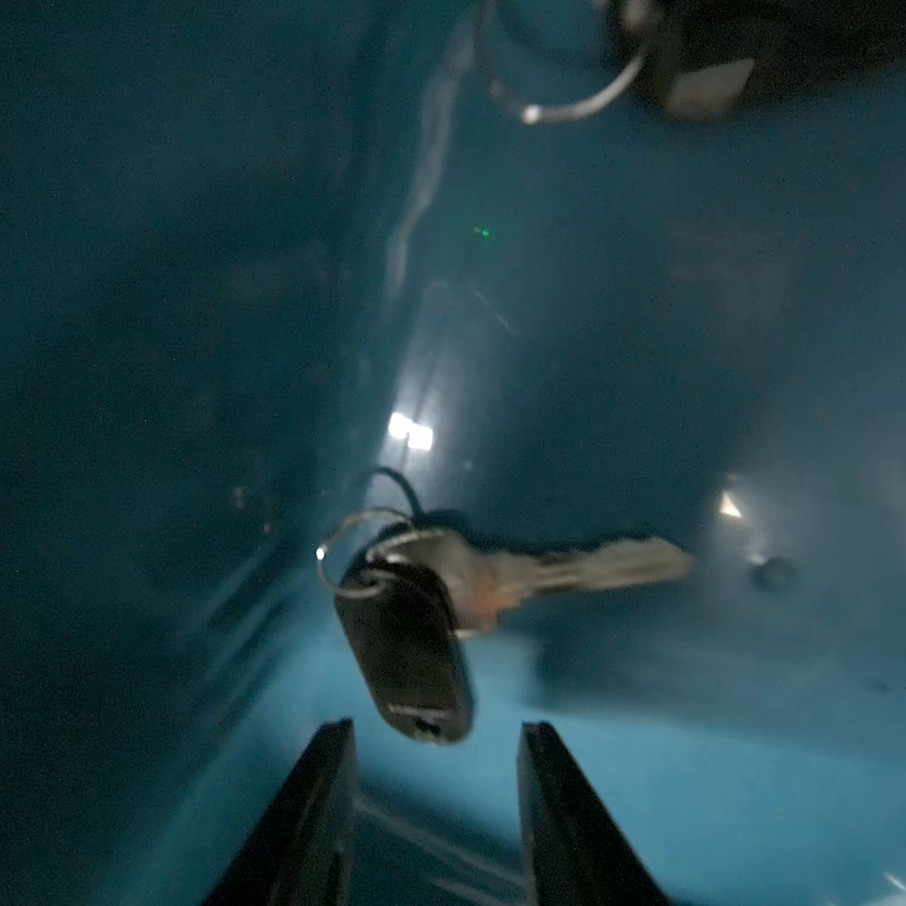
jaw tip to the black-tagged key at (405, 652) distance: 18mm.
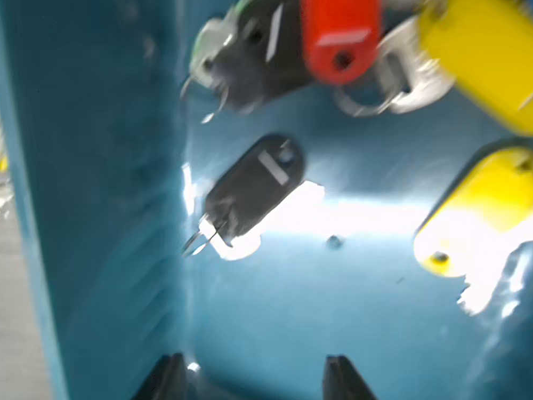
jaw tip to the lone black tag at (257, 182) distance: 64mm.
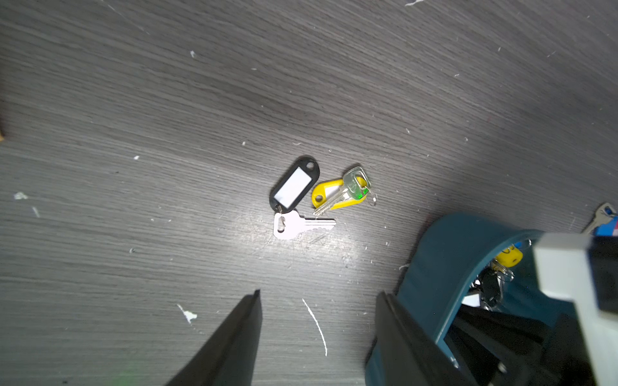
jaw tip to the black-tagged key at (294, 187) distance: 91mm.
